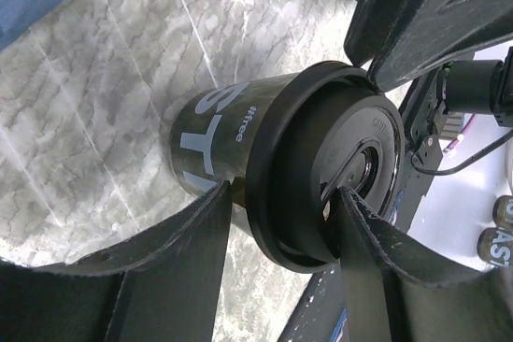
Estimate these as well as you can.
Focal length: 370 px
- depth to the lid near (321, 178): 0.129 m
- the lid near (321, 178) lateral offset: right by 0.014 m
